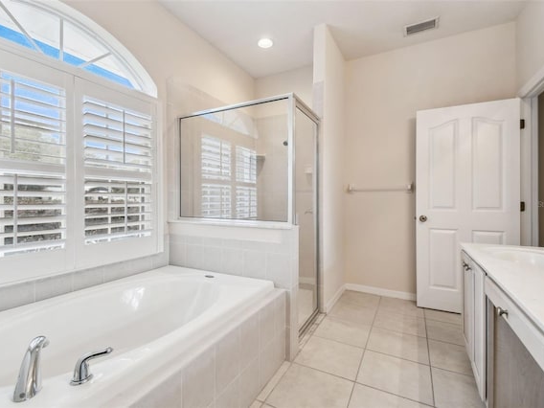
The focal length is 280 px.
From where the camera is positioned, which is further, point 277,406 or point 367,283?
point 367,283

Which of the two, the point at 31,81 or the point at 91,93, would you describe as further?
the point at 91,93

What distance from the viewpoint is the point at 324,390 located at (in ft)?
5.28

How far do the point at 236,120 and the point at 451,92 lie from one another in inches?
84.6

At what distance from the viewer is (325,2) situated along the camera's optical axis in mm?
2279

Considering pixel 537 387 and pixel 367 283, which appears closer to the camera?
pixel 537 387

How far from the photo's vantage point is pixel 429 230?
2752 millimetres

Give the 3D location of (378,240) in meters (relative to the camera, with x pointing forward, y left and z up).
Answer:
(3.12, -1.18, -0.41)

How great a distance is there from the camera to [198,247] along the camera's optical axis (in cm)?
222

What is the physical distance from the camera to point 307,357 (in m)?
1.93

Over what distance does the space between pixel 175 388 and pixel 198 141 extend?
1.93 metres

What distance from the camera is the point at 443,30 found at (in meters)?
2.68

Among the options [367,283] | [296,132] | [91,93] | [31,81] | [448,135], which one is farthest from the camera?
[367,283]

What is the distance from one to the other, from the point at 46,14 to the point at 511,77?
369 centimetres

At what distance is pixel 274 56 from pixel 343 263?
2.46 m

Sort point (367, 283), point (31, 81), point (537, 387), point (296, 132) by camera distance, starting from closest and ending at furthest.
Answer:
1. point (537, 387)
2. point (31, 81)
3. point (296, 132)
4. point (367, 283)

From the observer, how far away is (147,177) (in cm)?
209

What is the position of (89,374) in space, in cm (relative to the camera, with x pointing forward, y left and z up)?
(88, 58, -54)

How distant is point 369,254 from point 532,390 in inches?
83.9

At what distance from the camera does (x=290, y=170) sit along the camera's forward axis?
2.09 meters

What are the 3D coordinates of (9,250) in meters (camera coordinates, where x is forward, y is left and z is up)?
(1.36, 1.31, -0.23)

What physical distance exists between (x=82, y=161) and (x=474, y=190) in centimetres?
312

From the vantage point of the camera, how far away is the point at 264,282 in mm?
1857
